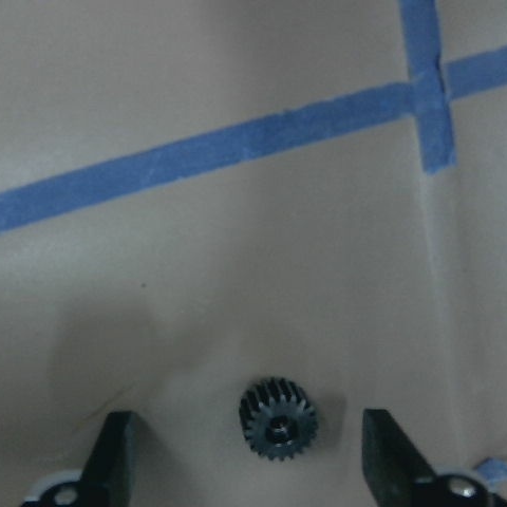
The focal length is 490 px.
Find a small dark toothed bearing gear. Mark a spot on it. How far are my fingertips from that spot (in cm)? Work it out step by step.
Where the fingertips would meet: pixel (247, 431), depth ≈ 16.0 cm
Small dark toothed bearing gear: pixel (278, 417), depth ≈ 14.3 cm
Forward = object depth − fingertip depth = 14.3 − 16.0 = -1.7 cm
Right of the fingertips ≈ 0.8 cm
Down from the fingertips ≈ -1.0 cm
Distance = √(forward² + right² + down²) = √((-1.7)² + 0.8² + (-1.0)²) = 2.1 cm
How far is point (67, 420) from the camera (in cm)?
14.5
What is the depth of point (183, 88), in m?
0.125
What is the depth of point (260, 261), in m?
0.139
